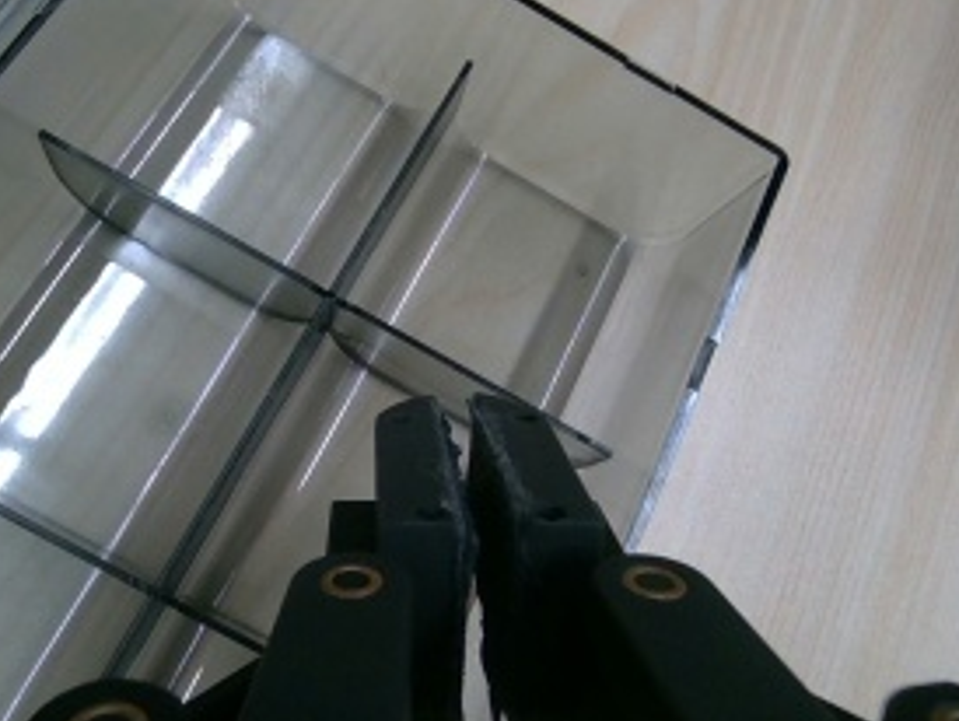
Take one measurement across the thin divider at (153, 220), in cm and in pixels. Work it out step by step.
Actual span ≈ 5.9 cm
Edges: (49, 160), (313, 312)
Span in pixels = √((313 - 49)² + (312 - 160)²) = 305 px
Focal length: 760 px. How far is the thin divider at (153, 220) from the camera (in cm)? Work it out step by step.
Distance from the camera = focal length × actual span / span in pixels = 760 × 5.9 / 305 = 14.7 cm
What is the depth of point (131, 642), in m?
0.14
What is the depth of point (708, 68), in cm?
20.5
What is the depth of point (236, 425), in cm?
15.6
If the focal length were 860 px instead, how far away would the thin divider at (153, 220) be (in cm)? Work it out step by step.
Distance from the camera = focal length × actual span / span in pixels = 860 × 5.9 / 305 = 16.6 cm
